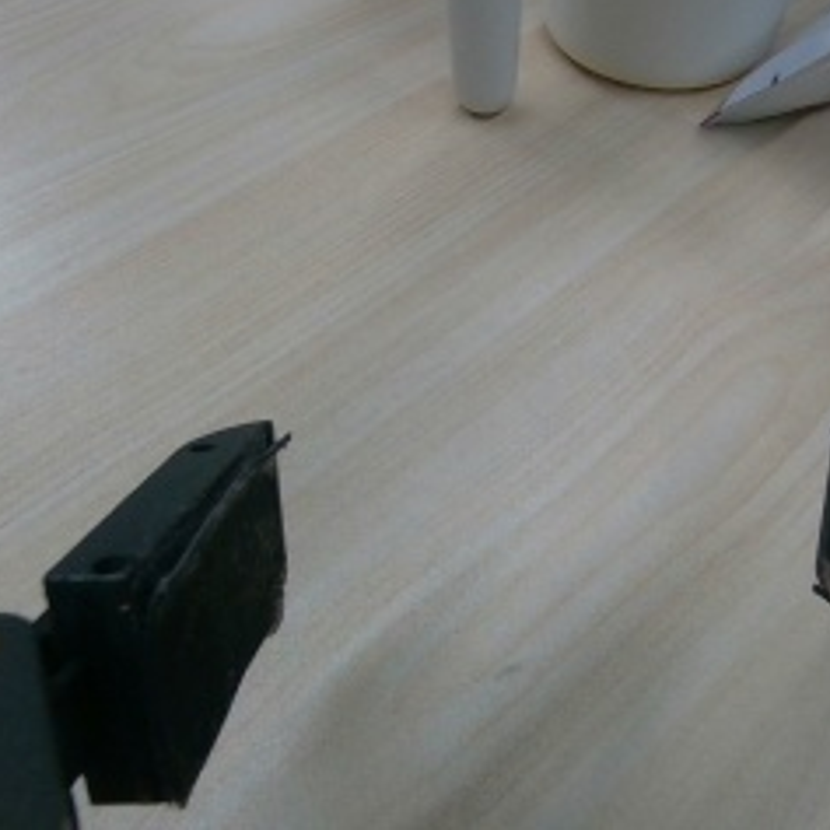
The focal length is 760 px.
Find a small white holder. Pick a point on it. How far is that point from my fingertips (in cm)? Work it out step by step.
Where the fingertips would meet: pixel (558, 460), depth: about 11.4 cm
Small white holder: pixel (481, 50), depth: about 19.0 cm
Ahead = object depth - fingertip depth = 19.0 - 11.4 = 7.6 cm
Right of the fingertips: about -1.3 cm
Down from the fingertips: about -9.8 cm
Total distance = sqrt(ahead^2 + right^2 + down^2) = sqrt(7.6^2 + (-1.3)^2 + (-9.8)^2) = 12.5 cm
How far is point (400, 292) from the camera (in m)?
0.173
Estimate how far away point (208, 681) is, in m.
0.076
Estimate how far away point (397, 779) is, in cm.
11.5
